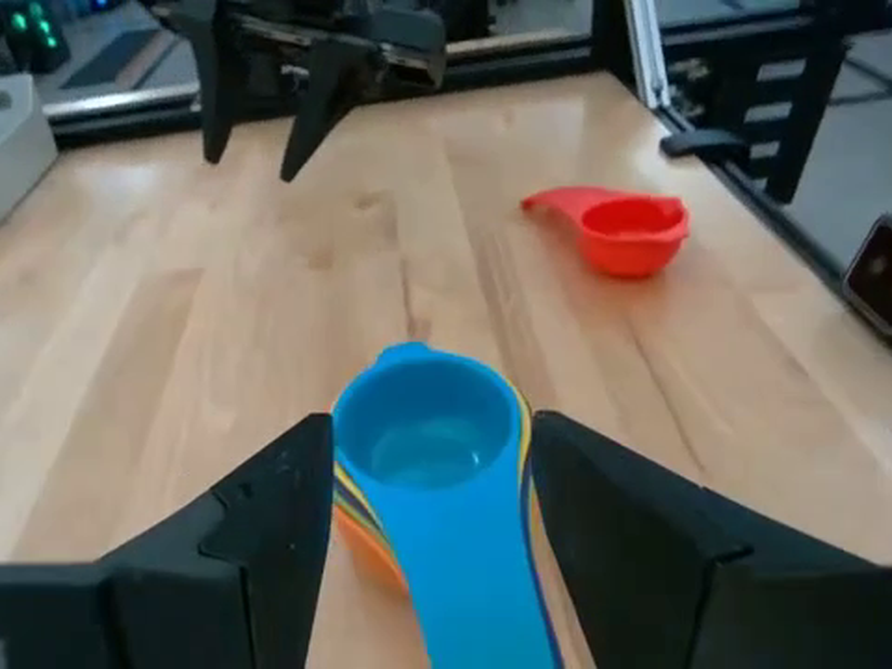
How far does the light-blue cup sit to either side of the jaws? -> right: 0.013 meters
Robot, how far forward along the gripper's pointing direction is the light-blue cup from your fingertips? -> ~0.117 meters
